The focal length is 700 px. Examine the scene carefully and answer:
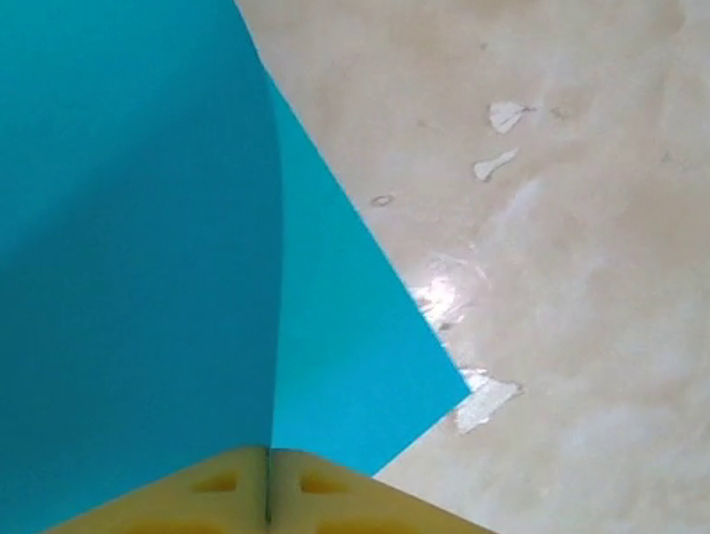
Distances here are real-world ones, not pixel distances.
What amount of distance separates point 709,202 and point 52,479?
150 millimetres

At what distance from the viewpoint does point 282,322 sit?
130 millimetres

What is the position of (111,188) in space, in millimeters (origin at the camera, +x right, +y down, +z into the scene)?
(-42, -13, 116)

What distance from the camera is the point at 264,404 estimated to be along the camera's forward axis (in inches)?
5.11

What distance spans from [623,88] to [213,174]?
0.09 metres

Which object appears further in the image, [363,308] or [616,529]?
[616,529]

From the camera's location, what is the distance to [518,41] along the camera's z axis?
5.71 inches

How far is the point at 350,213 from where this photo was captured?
133 mm

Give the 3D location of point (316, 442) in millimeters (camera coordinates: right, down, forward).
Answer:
(-8, 33, 135)

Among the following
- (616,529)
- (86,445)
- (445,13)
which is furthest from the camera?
(616,529)

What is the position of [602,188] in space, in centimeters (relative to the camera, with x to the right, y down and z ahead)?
(5.2, -1.7, 15.6)

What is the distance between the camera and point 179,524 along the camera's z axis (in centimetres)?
7.1

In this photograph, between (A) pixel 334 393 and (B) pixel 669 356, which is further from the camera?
(B) pixel 669 356

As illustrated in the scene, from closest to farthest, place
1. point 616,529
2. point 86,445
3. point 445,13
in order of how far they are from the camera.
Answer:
point 86,445
point 445,13
point 616,529

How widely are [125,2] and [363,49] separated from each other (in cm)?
4.5

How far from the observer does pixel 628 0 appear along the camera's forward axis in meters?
0.15

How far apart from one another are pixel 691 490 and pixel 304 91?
12.7cm

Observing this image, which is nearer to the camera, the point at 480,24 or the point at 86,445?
the point at 86,445

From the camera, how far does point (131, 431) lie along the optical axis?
0.12 metres

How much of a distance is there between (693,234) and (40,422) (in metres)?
0.14

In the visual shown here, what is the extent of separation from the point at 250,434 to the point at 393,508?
0.191ft

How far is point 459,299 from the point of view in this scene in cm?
14.5

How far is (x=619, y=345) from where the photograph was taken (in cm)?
16.2
